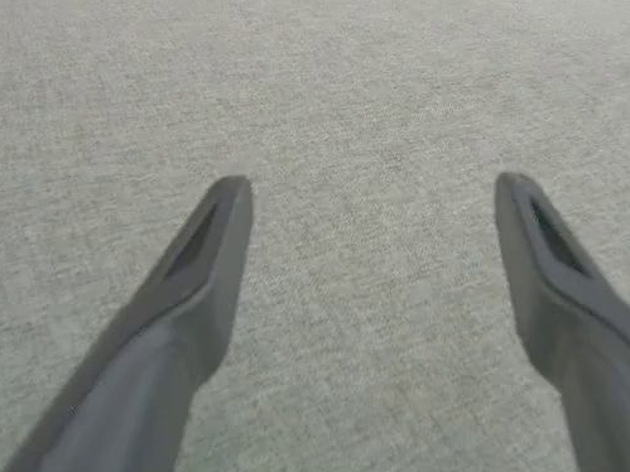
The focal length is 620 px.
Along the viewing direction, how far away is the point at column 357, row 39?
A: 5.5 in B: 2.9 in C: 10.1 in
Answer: C
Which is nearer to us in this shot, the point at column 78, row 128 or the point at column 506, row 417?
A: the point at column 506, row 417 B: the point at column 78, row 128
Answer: A
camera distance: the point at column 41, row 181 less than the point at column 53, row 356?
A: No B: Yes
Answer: A
